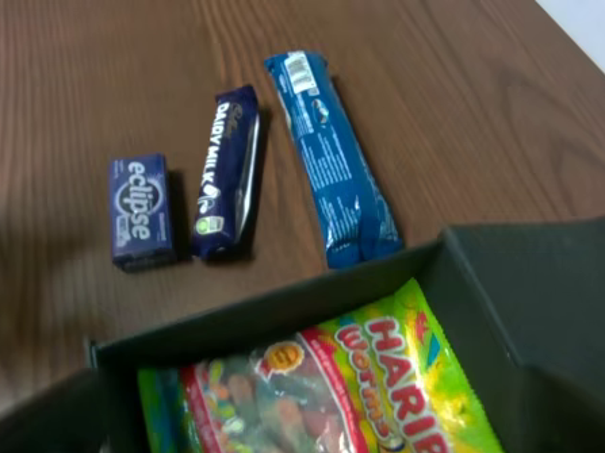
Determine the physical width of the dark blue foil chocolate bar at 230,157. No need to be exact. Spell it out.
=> Four centimetres.
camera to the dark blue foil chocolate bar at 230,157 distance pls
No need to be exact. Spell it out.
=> Thirty-one centimetres.
